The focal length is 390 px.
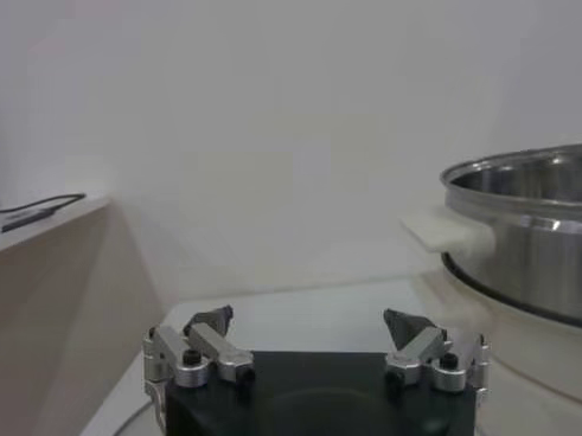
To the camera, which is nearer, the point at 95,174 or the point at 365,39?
the point at 365,39

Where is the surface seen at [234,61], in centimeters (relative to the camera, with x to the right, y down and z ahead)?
(-8.9, -24.7, 61.4)

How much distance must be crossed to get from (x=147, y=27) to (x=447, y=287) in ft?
1.913

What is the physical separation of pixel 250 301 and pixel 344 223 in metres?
0.208

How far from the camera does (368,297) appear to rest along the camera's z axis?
62.8 cm

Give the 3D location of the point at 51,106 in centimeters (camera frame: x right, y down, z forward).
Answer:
(-39.7, -18.5, 64.6)

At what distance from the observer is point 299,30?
0.600 m

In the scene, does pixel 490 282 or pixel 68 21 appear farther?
pixel 68 21

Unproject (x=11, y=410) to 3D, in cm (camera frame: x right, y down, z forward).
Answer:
(-56.7, 39.0, 78.6)

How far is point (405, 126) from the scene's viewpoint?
24.35 inches

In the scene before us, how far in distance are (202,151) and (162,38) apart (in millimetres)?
184

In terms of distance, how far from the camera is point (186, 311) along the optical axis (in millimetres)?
665

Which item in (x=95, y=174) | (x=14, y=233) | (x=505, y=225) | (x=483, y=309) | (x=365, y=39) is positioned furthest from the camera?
(x=95, y=174)

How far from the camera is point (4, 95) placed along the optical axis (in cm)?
64.8

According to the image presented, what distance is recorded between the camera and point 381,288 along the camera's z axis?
0.649 metres

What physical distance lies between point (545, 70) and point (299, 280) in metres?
0.511

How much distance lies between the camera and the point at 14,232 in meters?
0.447

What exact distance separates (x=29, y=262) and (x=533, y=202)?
0.787 metres

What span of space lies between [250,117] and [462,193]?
0.419 meters

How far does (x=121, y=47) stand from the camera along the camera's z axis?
2.036 feet

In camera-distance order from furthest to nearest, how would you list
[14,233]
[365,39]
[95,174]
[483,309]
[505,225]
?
[95,174], [365,39], [14,233], [483,309], [505,225]

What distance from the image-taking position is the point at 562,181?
0.405 meters

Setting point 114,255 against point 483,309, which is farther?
point 114,255
